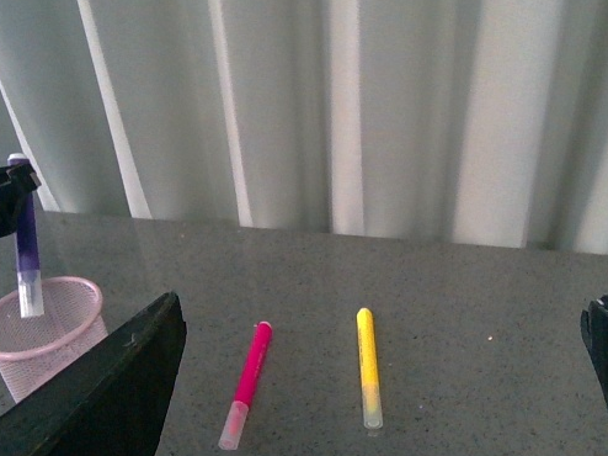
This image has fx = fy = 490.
Input: Would you say the pink pen located at x=246, y=387 is less than 0.26 m from the gripper's fingertips?
Output: No.
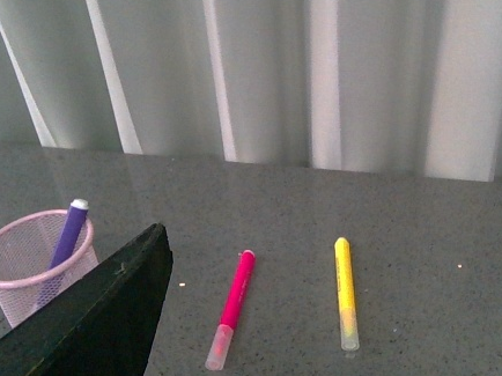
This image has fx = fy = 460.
Input: Would you say the pink pen located at x=229, y=316 is less than 0.2 m from the gripper's fingertips?
Output: No.
